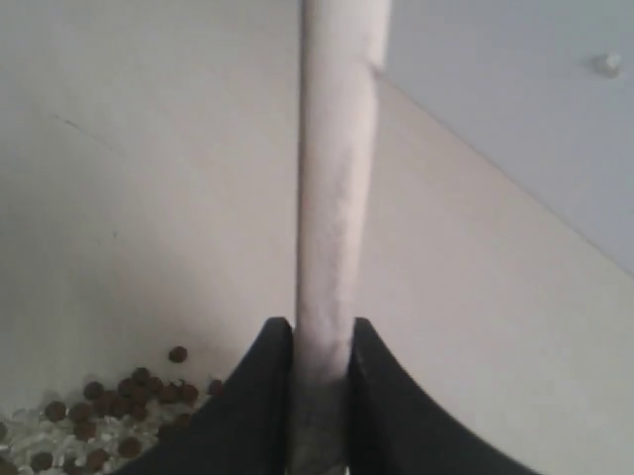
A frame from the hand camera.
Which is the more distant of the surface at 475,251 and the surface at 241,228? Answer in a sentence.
It would be the surface at 475,251.
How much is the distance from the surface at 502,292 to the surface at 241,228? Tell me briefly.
Around 18.4 cm, point to point.
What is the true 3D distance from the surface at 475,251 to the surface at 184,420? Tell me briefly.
Estimated: 24.0 cm.
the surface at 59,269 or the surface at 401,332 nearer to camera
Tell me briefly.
Closer: the surface at 59,269
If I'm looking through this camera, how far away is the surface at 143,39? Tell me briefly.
Approximately 44.8 cm.
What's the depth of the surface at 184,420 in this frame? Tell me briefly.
About 20.8 cm from the camera.
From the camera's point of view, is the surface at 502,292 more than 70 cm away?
No
